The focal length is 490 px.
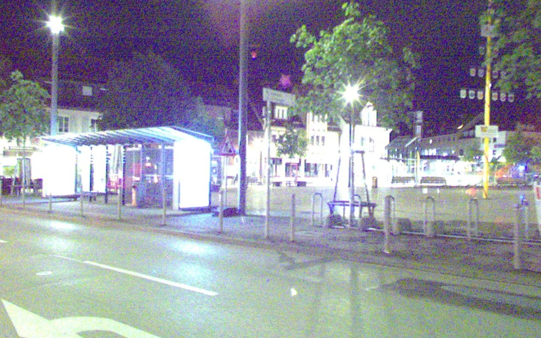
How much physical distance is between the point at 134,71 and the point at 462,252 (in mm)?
28706

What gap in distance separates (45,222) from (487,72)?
20.3 metres

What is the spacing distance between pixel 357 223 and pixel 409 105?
3652 mm

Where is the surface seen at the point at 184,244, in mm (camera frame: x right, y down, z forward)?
(-1749, 1476, 9808)

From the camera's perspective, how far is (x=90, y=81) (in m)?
42.1

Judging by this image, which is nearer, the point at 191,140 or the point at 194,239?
the point at 194,239

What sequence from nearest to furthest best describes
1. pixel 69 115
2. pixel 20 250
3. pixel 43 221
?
pixel 20 250 < pixel 43 221 < pixel 69 115

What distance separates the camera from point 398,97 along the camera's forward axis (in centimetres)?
1154

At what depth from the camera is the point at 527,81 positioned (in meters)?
9.28

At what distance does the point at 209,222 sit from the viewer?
12762mm

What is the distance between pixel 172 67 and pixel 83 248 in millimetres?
28391

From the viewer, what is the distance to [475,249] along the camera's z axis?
8450 millimetres

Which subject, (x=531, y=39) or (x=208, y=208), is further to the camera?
(x=208, y=208)

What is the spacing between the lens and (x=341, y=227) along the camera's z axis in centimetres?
1144

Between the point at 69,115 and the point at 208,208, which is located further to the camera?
the point at 69,115

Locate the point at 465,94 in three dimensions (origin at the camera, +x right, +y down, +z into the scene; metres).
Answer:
(9.11, -3.41, 23.08)

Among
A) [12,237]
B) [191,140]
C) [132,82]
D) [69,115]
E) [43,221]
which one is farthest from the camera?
[69,115]

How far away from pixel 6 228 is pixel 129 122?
2248cm

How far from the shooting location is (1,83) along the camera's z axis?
84.6 ft

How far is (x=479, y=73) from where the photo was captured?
919 inches

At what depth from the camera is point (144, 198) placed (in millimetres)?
16796

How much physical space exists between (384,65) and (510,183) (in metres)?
34.4

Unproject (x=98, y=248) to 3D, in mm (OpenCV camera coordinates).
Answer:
(-3198, 1436, 8983)
